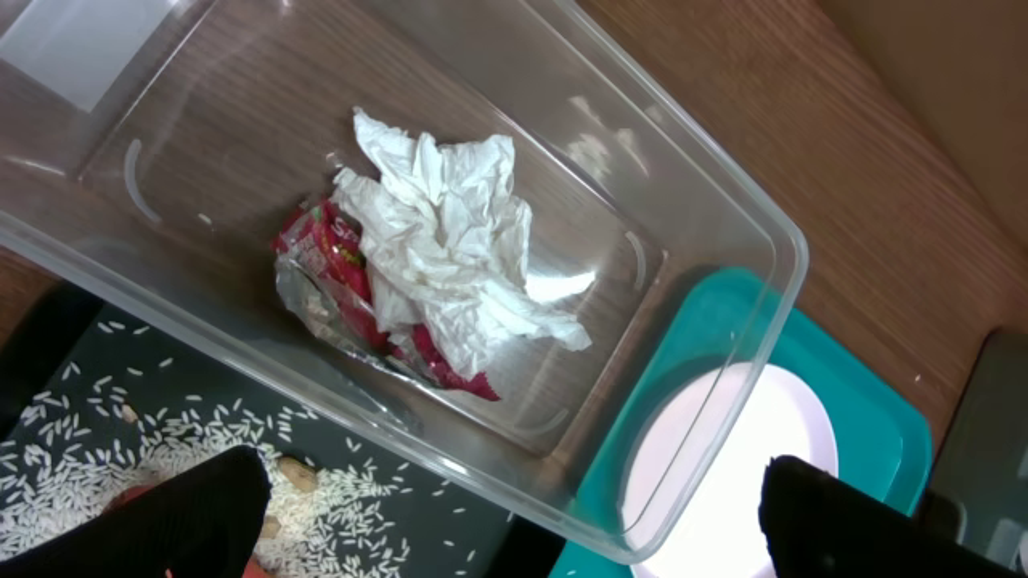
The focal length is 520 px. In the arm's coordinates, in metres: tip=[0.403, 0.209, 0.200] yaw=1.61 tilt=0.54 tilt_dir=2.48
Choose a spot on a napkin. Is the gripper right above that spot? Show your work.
Napkin: at (450, 241)
Where the gripper would land: (383, 342)
Offset right in the picture ≈ 0.033 m
Offset up in the picture ≈ 0.051 m
Picture right, in the arm's axes = (cos(yaw), sin(yaw)) = (cos(1.61), sin(1.61)) = (-0.039, 0.999)
Picture up, in the arm's axes = (-sin(yaw), cos(yaw)) = (-0.999, -0.039)
Move = offset right × picture right + offset up × picture up = 0.033 × (-0.039, 0.999) + 0.051 × (-0.999, -0.039) = (-0.052, 0.031) m
New position = tip + move = (0.403, 0.209) + (-0.052, 0.031) = (0.351, 0.240) m
Length of the move = √((-0.052)² + 0.031²) = 0.061 m
Lined up (within 0.02 m)? 0.061 ≥ 0.02, so no
